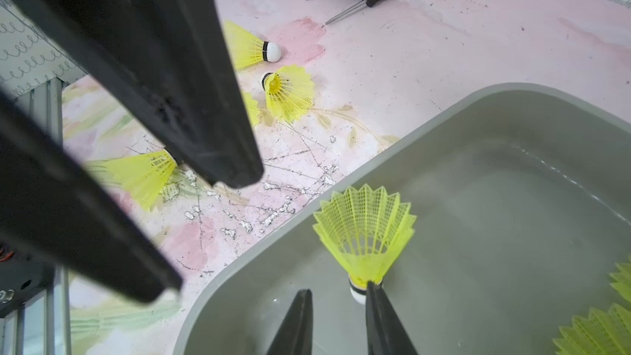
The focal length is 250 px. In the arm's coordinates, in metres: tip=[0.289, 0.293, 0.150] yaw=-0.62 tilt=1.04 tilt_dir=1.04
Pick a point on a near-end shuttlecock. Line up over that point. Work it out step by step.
Near-end shuttlecock: pixel (141, 173)
Where the gripper would land: (359, 318)
Offset right in the picture: about -0.233 m
Offset up in the picture: about 0.125 m
Picture right, in the arm's axes = (cos(yaw), sin(yaw)) = (cos(-0.62), sin(-0.62)) = (0.814, -0.581)
Picture up, in the arm's axes = (-sin(yaw), cos(yaw)) = (0.581, 0.814)
Move = offset right * picture right + offset up * picture up = -0.233 * (0.814, -0.581) + 0.125 * (0.581, 0.814) = (-0.117, 0.237) m
Goal = tip + move = (0.289, 0.293) + (-0.117, 0.237) = (0.172, 0.530) m
Distance to move = sqrt((-0.117)^2 + 0.237^2) = 0.264 m
Lined up before moving (within 0.02 m)? 0.264 >= 0.02, so no
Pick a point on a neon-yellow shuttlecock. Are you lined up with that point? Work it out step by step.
Neon-yellow shuttlecock: pixel (621, 348)
Where the gripper would land: (359, 318)
Offset right in the picture: about 0.169 m
Offset up in the picture: about -0.015 m
Picture right, in the arm's axes = (cos(yaw), sin(yaw)) = (cos(-0.62), sin(-0.62)) = (0.814, -0.581)
Picture up, in the arm's axes = (-sin(yaw), cos(yaw)) = (0.581, 0.814)
Move = offset right * picture right + offset up * picture up = 0.169 * (0.814, -0.581) + (-0.015) * (0.581, 0.814) = (0.129, -0.110) m
Goal = tip + move = (0.289, 0.293) + (0.129, -0.110) = (0.418, 0.183) m
Distance to move = sqrt(0.129^2 + (-0.110)^2) = 0.170 m
Lined up (within 0.02 m)? 0.170 >= 0.02, so no
